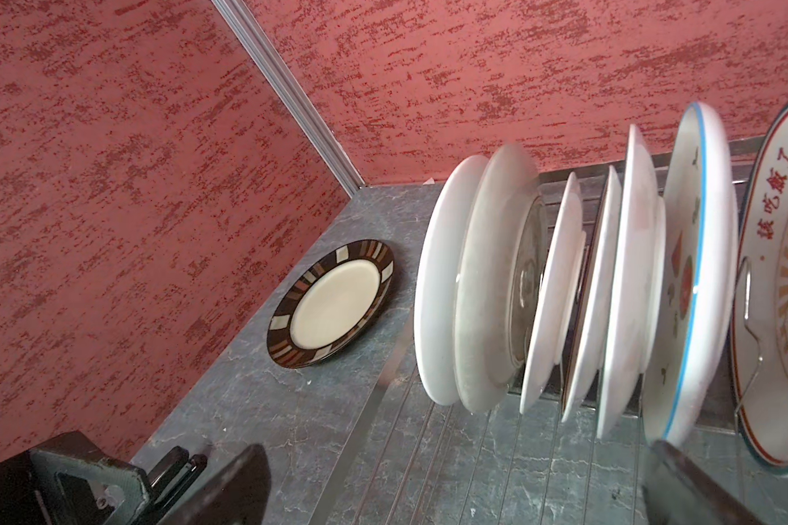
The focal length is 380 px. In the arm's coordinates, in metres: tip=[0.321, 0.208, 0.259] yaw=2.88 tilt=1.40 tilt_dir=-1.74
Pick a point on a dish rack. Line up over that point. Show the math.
Dish rack: at (466, 506)
Going straight down, the gripper lands: below the picture
Error right in the picture ~ -0.100 m
Error up in the picture ~ 0.087 m
Picture right, in the arm's axes = (cos(yaw), sin(yaw)) = (cos(2.88), sin(2.88)) = (-0.966, 0.259)
Picture up, in the arm's axes = (-sin(yaw), cos(yaw)) = (-0.259, -0.966)
Move = error right * picture right + error up * picture up = -0.100 * (-0.966, 0.259) + 0.087 * (-0.259, -0.966) = (0.074, -0.110) m
Goal = tip + move = (0.321, 0.208) + (0.074, -0.110) = (0.395, 0.098) m
Length of the move = sqrt(0.074**2 + (-0.110)**2) = 0.133 m
Already lined up (within 0.02 m)? 0.133 >= 0.02, so no
